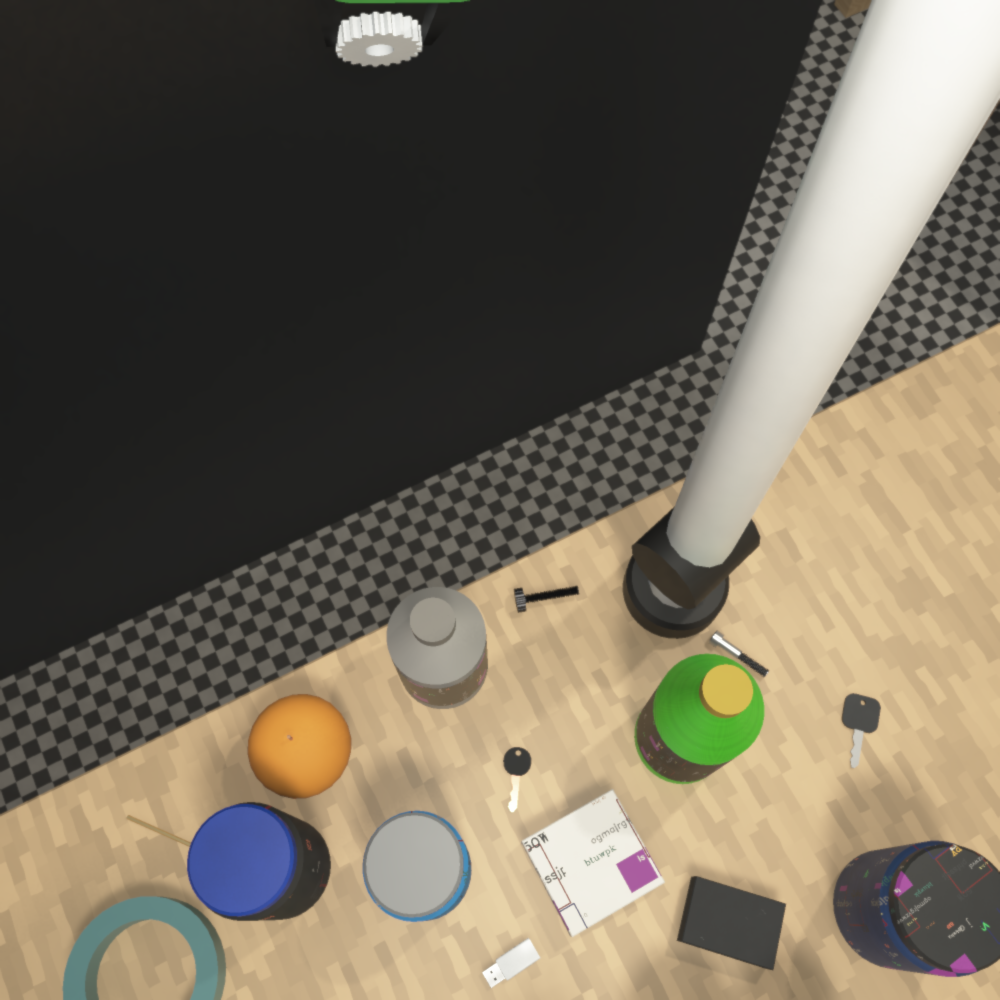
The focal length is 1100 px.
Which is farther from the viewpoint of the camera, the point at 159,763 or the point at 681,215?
the point at 681,215

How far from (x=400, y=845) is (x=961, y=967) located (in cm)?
34.9

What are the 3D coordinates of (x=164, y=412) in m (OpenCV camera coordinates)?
(-0.341, -0.089, 1.119)

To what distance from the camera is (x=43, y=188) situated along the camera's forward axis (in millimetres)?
787

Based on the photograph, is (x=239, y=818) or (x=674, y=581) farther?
(x=674, y=581)

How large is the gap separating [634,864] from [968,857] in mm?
221

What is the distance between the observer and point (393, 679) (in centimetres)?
85.3

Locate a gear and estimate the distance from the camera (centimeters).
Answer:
[379, 39], 60.4 centimeters

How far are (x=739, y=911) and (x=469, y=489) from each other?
3.008 feet

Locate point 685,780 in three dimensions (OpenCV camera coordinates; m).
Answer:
(0.135, 0.204, 0.802)

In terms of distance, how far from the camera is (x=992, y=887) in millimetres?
676

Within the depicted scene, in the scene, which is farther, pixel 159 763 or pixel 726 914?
pixel 159 763

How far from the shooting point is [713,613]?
0.836 m

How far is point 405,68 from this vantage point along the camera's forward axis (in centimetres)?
85.5

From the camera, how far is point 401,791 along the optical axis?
0.824m

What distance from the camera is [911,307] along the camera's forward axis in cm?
171.3

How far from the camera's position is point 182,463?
4.029 ft

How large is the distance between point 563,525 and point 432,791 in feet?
2.622

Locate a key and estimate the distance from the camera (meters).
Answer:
[516, 770], 0.826 meters
